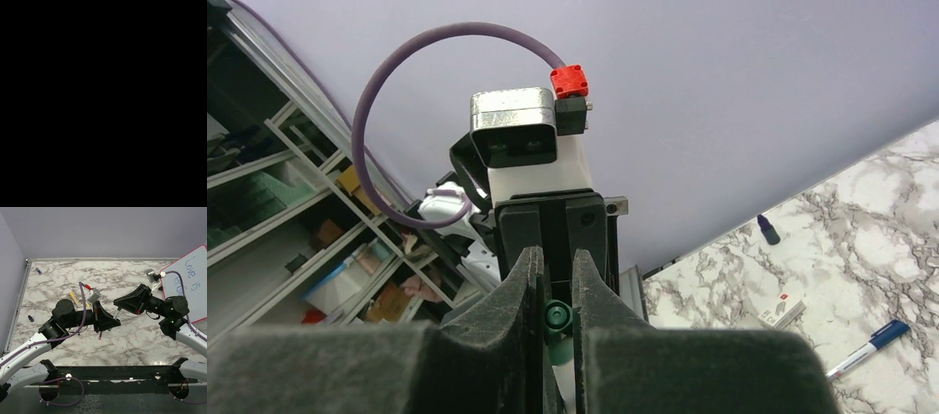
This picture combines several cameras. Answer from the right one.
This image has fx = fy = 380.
To center on the blue-ended pen near 870,348, the arm must translate right.
For the fingertips to be even with the blue-ended pen near 870,348, the arm must advance sixty-two millimetres.
